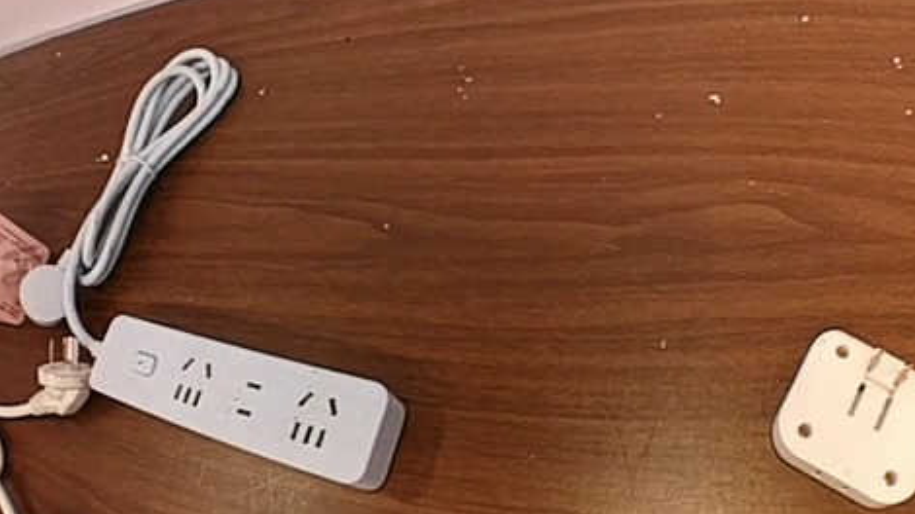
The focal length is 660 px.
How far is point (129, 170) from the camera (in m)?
0.38
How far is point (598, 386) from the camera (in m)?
0.27
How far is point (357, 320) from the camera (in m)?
0.32
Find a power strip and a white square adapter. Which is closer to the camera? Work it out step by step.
Power strip: pixel (328, 423), depth ≈ 26.5 cm
White square adapter: pixel (859, 421), depth ≈ 21.2 cm
Compare the depths: 21.2 < 26.5
Answer: white square adapter
